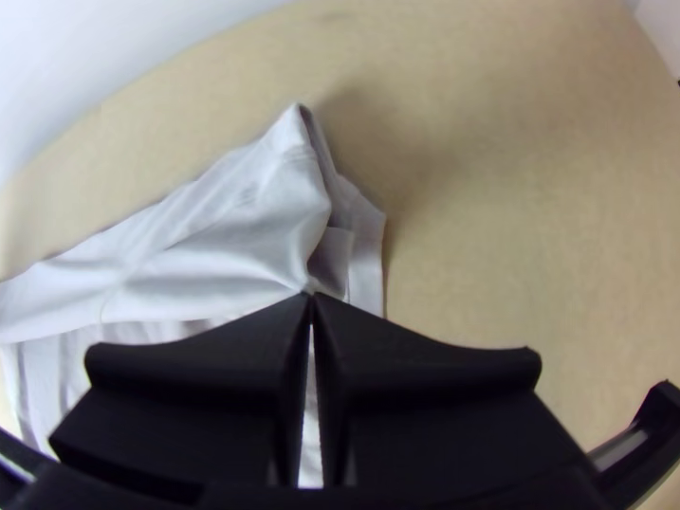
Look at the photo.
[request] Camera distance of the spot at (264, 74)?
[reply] About 229 millimetres
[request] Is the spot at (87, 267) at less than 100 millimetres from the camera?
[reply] No
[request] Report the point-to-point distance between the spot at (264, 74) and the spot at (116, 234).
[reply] About 188 millimetres
